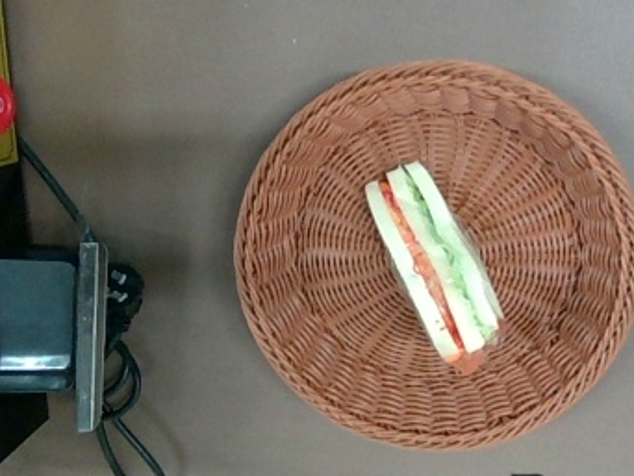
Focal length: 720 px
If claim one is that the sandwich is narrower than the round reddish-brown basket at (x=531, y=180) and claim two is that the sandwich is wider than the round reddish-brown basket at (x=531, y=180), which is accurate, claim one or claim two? Claim one.
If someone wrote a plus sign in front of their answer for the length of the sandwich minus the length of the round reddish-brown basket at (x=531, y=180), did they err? Yes.
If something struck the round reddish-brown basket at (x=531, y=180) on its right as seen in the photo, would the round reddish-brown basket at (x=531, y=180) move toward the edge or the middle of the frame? The middle.
